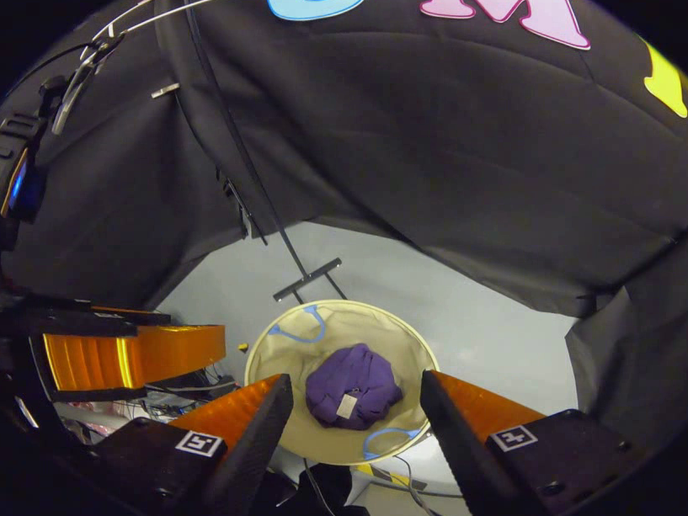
- which one closer to camera, the spot at <326, 252> or the spot at <188, 265>?
1: the spot at <188, 265>
2: the spot at <326, 252>
- 2
- How far is the spot at <241, 216> from the spot at <326, 252>?
1: 5.8 inches
2: 40.5 inches
3: 21.1 inches
4: 11.0 inches
- 3
- Which sits further from the lens, the spot at <174, 269> or the spot at <174, 196>?
1: the spot at <174, 196>
2: the spot at <174, 269>
- 2
